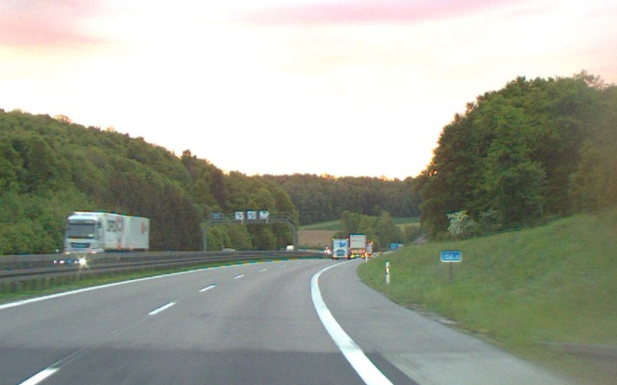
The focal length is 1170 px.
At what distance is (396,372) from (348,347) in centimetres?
365

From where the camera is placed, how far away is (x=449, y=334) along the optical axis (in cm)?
2141

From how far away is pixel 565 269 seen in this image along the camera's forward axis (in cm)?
2556

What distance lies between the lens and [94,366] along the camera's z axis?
15.0 meters

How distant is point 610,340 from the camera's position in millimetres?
14719

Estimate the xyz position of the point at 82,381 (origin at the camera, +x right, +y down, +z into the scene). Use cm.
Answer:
(-261, 208, 1330)

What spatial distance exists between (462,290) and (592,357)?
15.4m

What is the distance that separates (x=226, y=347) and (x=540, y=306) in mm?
6848

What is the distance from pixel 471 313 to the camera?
2598cm

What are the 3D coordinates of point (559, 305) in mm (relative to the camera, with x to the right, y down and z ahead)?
(4473, 1923, 20853)

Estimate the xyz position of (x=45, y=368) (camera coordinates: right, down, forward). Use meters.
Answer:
(-3.36, 2.14, 14.77)

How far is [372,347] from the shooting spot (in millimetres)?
18504

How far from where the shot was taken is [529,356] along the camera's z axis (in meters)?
16.5

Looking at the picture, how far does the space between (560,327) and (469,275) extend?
58.4ft

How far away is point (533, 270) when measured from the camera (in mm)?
29979

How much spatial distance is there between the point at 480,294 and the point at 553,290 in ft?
8.23

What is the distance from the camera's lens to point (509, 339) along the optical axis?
1936cm

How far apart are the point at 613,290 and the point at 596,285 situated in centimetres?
40
